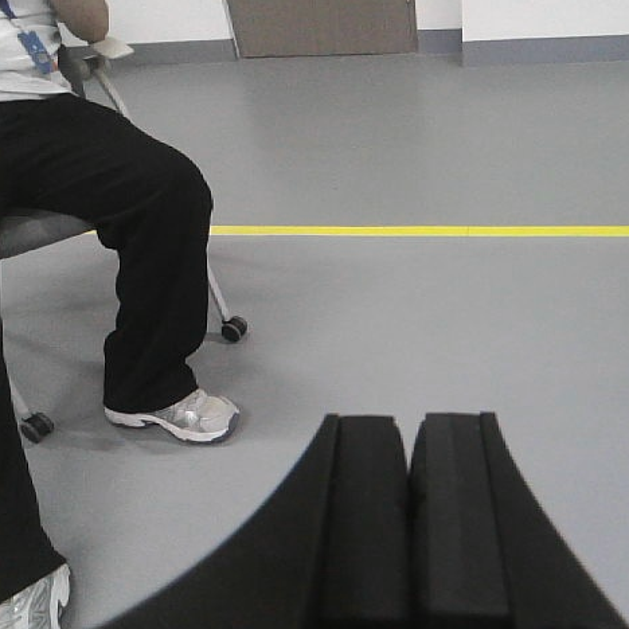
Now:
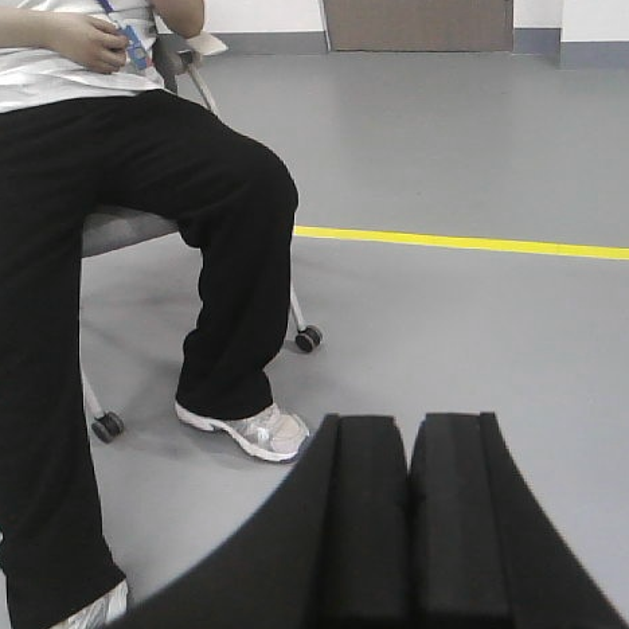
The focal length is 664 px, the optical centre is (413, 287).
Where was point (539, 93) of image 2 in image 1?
[445, 90]
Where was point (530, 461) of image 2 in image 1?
hidden
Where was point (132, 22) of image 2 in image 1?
[35, 27]
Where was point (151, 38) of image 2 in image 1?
[55, 43]
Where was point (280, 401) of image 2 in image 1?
[206, 386]
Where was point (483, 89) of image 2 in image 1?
[391, 88]
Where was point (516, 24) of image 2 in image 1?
[420, 27]
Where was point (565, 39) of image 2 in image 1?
[466, 39]
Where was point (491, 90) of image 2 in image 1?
[399, 89]
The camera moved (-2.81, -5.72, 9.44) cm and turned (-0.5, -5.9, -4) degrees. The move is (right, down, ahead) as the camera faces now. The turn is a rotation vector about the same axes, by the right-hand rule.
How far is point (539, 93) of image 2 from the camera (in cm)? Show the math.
In image 1: (445, 90)
Lens distortion: small
Corrected for the turn = (445, 90) rotated by (0.5, 5.9, 4) degrees = (528, 87)
Shift in x = 528 - 539 = -11 px
Pixels from centre = 528 - 413 = 115 px
Depth = (focal length * move right - pixels from centre * move ahead) / shift = (664 * (-2.81) - 115 * 9.44) / (-11) = (-1865.84 - 1085.6) / (-11) = -2951.44 / (-11) = 268.3 cm
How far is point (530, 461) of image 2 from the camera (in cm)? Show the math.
In image 1: hidden, so can't triangulate
Depth by eye ~ 119.6 cm
